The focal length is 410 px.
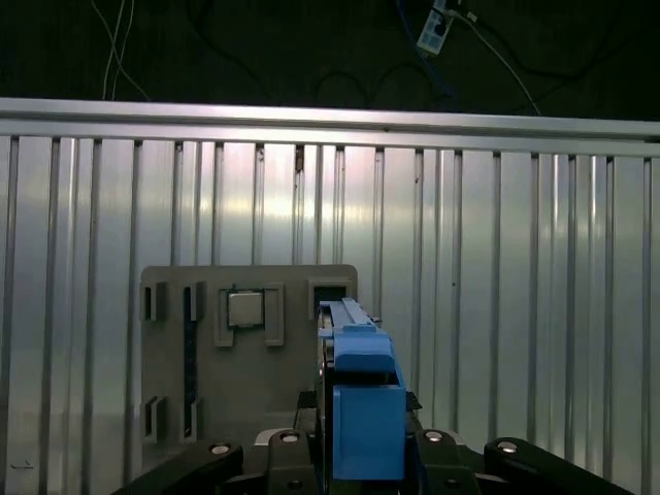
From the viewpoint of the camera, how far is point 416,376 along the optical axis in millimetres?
408

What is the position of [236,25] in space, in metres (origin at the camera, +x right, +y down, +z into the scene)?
(-0.280, -0.698, 1.248)

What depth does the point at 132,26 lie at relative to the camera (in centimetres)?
123.8

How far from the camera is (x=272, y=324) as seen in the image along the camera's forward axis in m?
0.386

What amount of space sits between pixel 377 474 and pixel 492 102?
1372mm

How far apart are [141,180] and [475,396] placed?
39.5 centimetres

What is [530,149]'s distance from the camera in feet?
1.356

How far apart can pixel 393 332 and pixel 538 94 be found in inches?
47.72

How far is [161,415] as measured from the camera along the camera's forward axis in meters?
0.378

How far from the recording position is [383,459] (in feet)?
0.379

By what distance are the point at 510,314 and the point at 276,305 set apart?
234mm

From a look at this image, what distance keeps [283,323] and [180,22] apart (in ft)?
4.015

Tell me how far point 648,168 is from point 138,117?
525 millimetres

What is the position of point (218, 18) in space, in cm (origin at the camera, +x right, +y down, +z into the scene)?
(-33.6, -72.0, 124.6)

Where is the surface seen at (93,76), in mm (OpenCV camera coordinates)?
(-714, -535, 1235)

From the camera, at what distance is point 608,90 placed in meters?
1.296

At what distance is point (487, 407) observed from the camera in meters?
0.408

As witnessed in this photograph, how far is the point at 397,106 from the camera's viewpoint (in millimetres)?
1262
